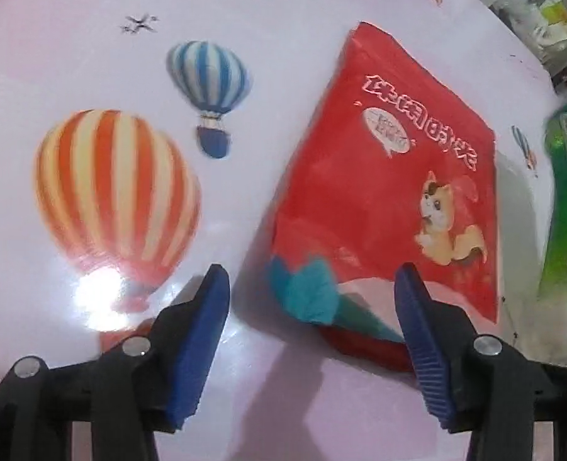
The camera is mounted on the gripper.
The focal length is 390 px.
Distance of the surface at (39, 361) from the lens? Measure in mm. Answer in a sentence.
In camera coordinates, the surface at (39, 361) has a depth of 72 mm.
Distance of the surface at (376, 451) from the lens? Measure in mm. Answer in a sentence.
In camera coordinates, the surface at (376, 451) has a depth of 135 mm.
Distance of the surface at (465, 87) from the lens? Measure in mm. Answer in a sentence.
In camera coordinates, the surface at (465, 87) has a depth of 291 mm.
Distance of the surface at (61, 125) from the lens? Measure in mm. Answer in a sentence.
In camera coordinates, the surface at (61, 125) has a depth of 120 mm.
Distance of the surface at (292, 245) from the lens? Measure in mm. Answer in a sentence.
In camera coordinates, the surface at (292, 245) has a depth of 133 mm.
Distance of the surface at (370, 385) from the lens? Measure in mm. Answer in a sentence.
In camera coordinates, the surface at (370, 385) has a depth of 146 mm.
